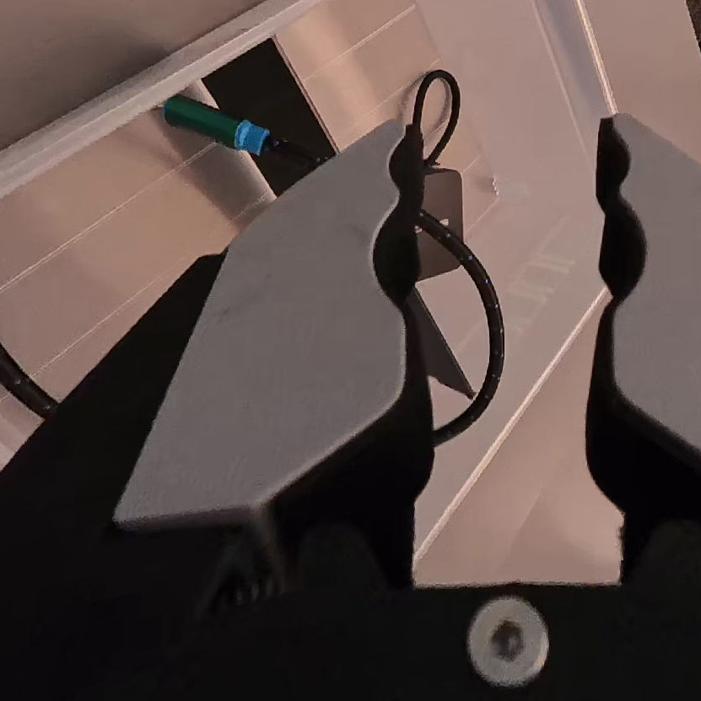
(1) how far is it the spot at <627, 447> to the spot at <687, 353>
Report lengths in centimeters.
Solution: 1.3 centimeters
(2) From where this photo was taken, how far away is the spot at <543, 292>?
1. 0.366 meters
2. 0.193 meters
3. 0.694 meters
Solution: 1. 0.366 meters
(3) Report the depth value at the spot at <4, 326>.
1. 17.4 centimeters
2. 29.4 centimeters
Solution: 2. 29.4 centimeters
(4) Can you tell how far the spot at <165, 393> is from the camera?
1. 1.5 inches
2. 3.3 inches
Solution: 2. 3.3 inches
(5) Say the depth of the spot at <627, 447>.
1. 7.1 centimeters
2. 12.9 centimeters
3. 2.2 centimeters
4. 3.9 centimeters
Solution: 1. 7.1 centimeters
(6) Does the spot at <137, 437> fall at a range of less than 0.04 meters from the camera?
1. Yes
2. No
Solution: 2. No
